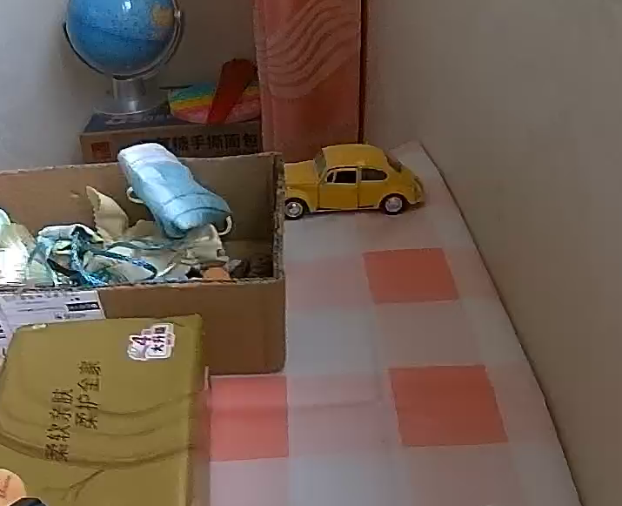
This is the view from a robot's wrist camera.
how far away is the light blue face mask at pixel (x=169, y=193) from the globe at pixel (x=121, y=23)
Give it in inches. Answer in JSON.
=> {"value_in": 31.7}
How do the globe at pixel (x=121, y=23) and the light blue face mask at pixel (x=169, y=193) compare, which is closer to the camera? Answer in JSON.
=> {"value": "light blue face mask"}
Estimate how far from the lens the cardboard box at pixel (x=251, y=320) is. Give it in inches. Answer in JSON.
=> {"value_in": 12.7}
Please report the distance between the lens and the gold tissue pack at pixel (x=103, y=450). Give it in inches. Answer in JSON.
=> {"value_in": 9.0}
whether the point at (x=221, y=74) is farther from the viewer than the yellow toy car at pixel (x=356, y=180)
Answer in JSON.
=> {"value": true}
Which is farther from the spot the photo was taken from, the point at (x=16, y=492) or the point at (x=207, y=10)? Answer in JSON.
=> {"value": "point at (x=207, y=10)"}
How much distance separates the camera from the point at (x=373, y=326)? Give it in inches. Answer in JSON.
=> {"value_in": 14.9}
